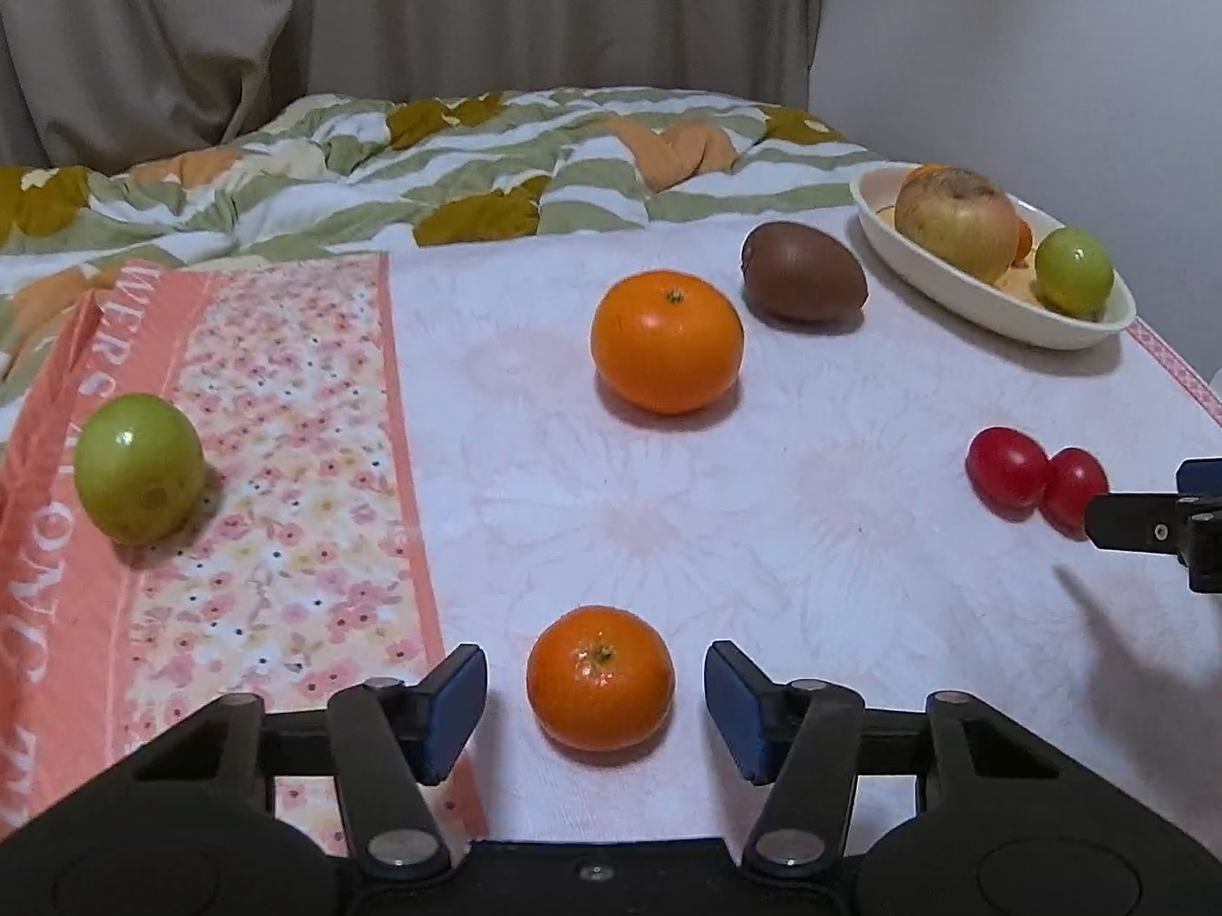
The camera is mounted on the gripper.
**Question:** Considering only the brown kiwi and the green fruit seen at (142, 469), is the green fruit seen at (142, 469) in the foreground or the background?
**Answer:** the foreground

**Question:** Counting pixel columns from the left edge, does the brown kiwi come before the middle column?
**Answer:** no

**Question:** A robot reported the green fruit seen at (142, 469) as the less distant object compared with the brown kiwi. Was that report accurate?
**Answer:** yes

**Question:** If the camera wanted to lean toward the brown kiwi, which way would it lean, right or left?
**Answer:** right

